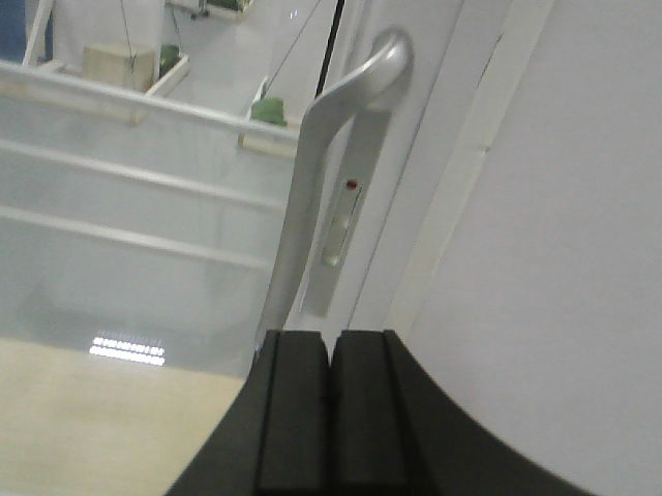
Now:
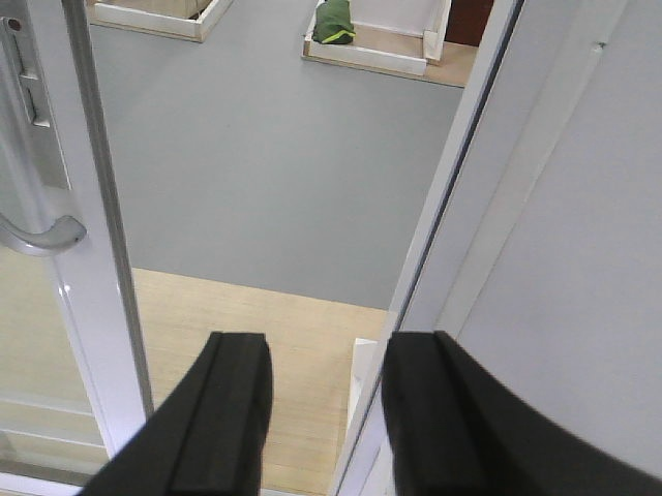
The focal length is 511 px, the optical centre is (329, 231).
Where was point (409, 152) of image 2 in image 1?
hidden
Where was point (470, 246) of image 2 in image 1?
[385, 318]
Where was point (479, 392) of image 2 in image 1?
on the gripper
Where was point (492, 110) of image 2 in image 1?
[401, 196]
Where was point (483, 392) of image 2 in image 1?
on the gripper
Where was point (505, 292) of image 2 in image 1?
hidden
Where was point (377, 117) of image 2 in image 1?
hidden
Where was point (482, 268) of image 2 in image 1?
hidden
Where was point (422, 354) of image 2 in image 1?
on the gripper
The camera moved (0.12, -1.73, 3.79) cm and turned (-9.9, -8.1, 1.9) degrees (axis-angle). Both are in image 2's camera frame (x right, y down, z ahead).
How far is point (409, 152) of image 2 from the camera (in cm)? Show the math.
Same point in image 1: hidden, so can't triangulate
Depth ≈ 203.2 cm
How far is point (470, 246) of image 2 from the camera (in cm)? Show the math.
Same point in image 1: (385, 318)
Lens distortion: small
With the camera's turn undone = (385, 318) rotated by (9.9, 8.1, -1.9) degrees = (460, 227)
Shift in y = 227 − 246 = -19 px
Pixels from centre = 227 − 231 = -4 px
Depth = (focal length × move down − pixels from centre × move ahead) ÷ shift = (511 × (-1.73) − (-4) × 3.79) ÷ (-19) = (-884.03 − (-15.16)) ÷ (-19) = -868.87 ÷ (-19) = 45.7 cm
